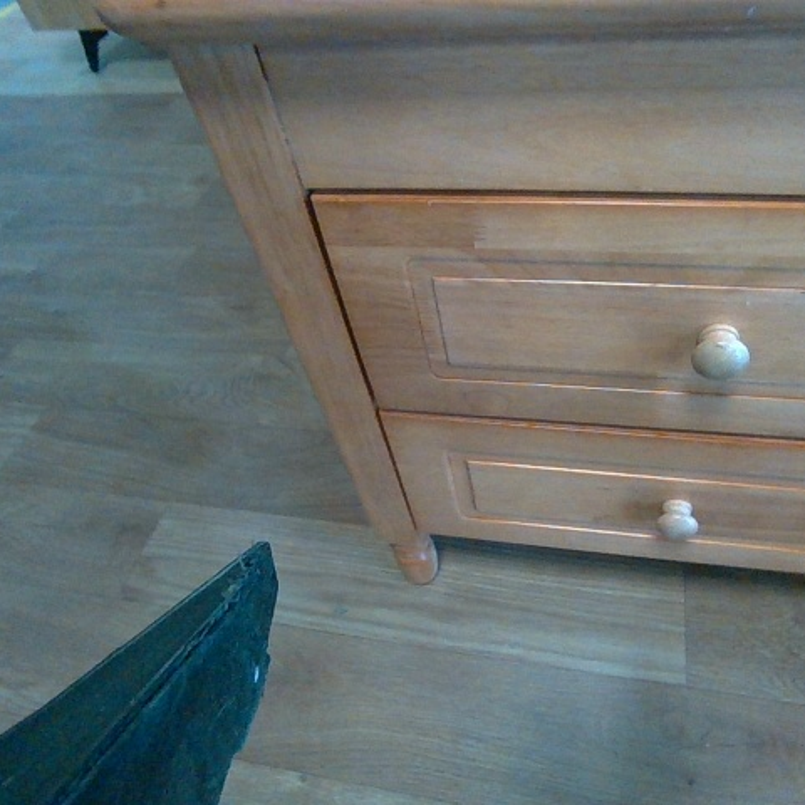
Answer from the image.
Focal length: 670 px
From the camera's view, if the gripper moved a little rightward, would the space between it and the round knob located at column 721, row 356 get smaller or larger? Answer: smaller
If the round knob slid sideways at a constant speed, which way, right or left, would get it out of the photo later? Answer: left
